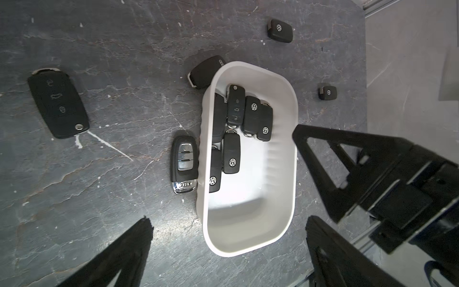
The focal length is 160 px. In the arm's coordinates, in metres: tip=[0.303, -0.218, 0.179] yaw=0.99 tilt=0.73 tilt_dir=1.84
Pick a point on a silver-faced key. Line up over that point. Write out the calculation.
Silver-faced key: pixel (185, 164)
Spot straight below the gripper: (174, 181)
Gap right in the image ~ 0.014 m
Gap up in the image ~ 0.021 m
Image right, in the arm's axes = (cos(yaw), sin(yaw)) = (cos(0.99), sin(0.99)) = (0.549, 0.836)
Image up, in the arm's axes = (-sin(yaw), cos(yaw)) = (-0.836, 0.549)
Move = gap right * image right + gap up * image up = 0.014 * (0.549, 0.836) + 0.021 * (-0.836, 0.549) = (-0.010, 0.023) m
New position = tip + move = (0.303, -0.218) + (-0.010, 0.023) = (0.293, -0.195) m
Length of the move = sqrt((-0.010)**2 + 0.023**2) = 0.025 m
Lined up before the move (within 0.02 m)? 0.025 >= 0.02, so no
